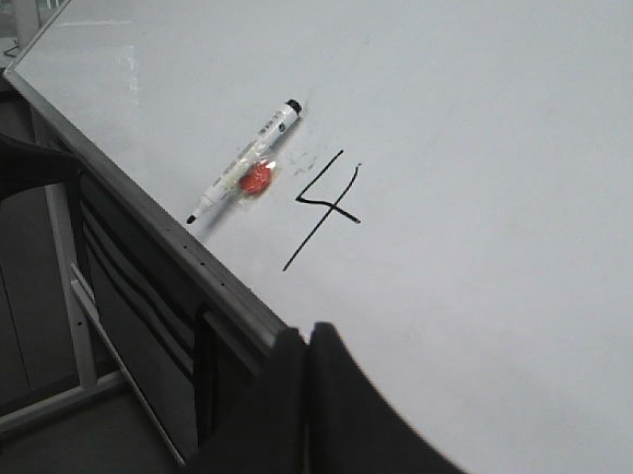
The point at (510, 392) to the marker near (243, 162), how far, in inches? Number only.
10
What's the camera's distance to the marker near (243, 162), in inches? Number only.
16
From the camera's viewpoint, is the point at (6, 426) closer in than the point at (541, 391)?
No.
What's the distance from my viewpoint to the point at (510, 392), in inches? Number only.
11
